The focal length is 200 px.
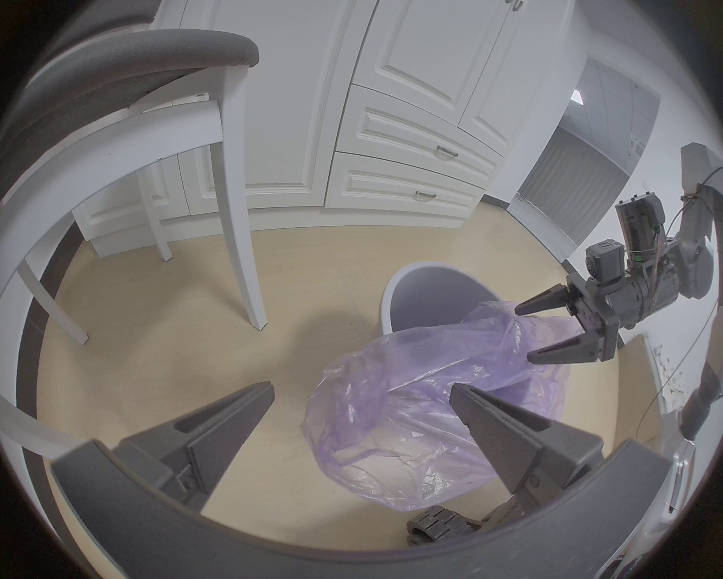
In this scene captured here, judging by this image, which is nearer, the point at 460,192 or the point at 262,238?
the point at 262,238

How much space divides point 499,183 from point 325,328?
2.249 metres

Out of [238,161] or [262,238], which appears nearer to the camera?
[238,161]

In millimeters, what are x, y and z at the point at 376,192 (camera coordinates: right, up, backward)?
(51, 334, -626)

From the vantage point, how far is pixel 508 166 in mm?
1444

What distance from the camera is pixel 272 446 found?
0.253 m

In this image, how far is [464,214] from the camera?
35.70 inches

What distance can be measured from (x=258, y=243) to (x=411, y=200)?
0.575 meters

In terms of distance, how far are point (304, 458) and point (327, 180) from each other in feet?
2.169

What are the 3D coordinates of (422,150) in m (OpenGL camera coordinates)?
(0.201, 0.460, -0.541)

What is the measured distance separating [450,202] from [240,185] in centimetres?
86.7

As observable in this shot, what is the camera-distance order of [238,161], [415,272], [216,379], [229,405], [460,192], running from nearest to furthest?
[229,405] < [238,161] < [415,272] < [216,379] < [460,192]

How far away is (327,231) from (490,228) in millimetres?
1242

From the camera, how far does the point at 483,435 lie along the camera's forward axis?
2.42 inches

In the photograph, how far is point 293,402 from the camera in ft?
1.024

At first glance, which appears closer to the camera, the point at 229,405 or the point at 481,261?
the point at 229,405

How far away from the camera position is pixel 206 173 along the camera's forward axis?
360mm

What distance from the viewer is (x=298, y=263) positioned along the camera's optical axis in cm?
53.2

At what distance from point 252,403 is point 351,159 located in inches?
23.75

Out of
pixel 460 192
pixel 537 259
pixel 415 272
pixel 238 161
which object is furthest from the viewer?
pixel 537 259

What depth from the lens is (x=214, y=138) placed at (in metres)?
0.115

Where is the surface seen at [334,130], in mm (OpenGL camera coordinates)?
(-69, 410, -413)

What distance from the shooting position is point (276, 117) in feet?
1.100
